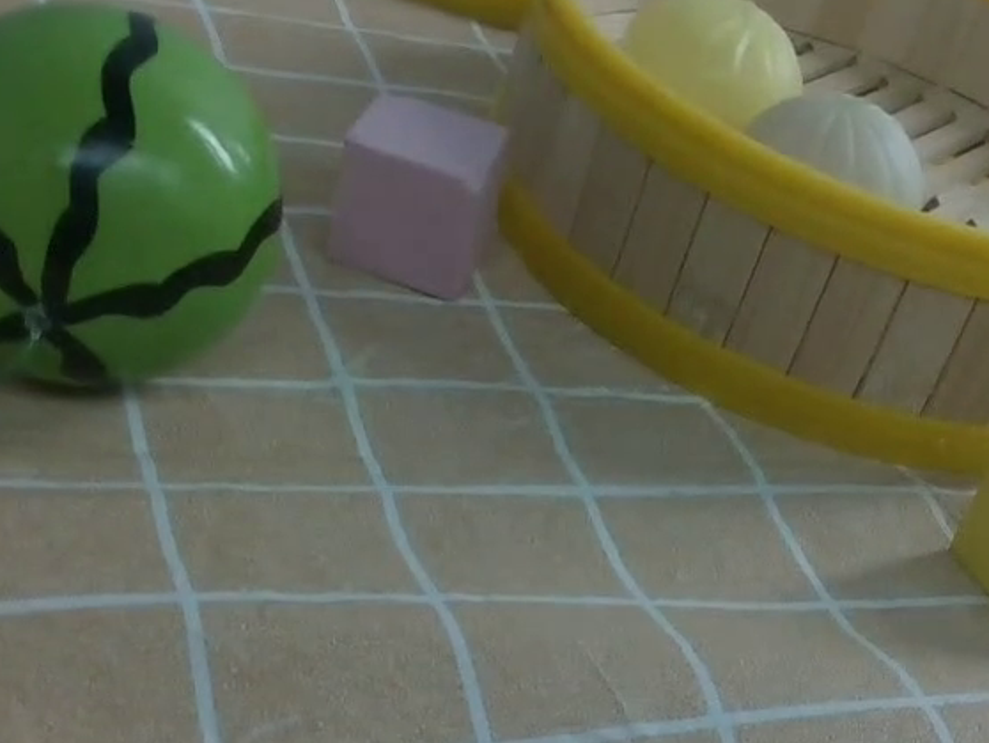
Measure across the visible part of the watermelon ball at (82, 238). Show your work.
True size ≈ 7.2 cm
Endpoints: (82, 4), (82, 387)
Size in the image = 387 - 4 = 383 px
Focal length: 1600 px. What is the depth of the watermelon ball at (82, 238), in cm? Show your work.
Depth = focal length * true size / size in the image = 1600 * 7.2 / 383 = 30.1 cm
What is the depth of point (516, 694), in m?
0.304
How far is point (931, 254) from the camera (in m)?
0.375
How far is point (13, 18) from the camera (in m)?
0.296
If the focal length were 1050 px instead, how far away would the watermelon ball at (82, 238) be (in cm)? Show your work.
Depth = focal length * true size / size in the image = 1050 * 7.2 / 383 = 19.7 cm
